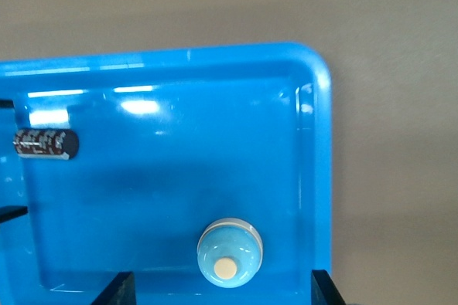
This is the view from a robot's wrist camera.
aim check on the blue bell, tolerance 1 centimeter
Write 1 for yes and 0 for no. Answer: 0
